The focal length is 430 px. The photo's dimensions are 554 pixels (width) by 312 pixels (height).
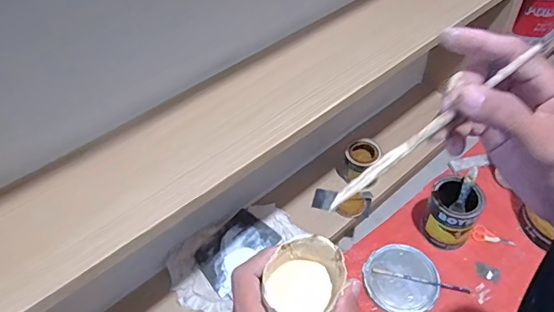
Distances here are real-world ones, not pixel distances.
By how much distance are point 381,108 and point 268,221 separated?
36.7 cm

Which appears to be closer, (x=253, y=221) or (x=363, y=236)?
(x=253, y=221)

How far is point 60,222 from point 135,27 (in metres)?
0.340

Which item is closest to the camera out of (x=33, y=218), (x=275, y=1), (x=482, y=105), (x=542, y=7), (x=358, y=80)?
(x=482, y=105)

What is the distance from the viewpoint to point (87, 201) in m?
0.542

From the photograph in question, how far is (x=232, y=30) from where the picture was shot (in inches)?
29.92

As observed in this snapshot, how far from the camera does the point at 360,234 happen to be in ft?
3.073

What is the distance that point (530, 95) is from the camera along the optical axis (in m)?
0.272

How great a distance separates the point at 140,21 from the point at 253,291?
543 mm

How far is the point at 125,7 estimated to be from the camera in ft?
2.255

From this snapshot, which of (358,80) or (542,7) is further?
(542,7)

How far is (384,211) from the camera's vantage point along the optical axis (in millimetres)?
996

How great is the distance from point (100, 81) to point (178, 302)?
1.265 feet

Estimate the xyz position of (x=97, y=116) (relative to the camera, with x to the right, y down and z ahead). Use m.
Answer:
(-0.285, -0.064, 0.714)

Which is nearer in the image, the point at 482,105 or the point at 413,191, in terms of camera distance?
the point at 482,105

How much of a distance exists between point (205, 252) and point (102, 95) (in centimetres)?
31.3

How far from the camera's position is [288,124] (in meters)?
0.569

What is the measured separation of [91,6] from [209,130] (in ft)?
0.869

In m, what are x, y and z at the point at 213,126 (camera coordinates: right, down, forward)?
(-0.089, -0.043, 0.624)

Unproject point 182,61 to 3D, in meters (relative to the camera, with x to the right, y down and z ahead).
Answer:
(-0.162, -0.164, 0.759)

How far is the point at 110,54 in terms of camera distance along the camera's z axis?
701mm

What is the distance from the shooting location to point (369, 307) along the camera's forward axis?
0.831m

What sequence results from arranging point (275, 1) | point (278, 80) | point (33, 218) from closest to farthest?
point (33, 218), point (278, 80), point (275, 1)
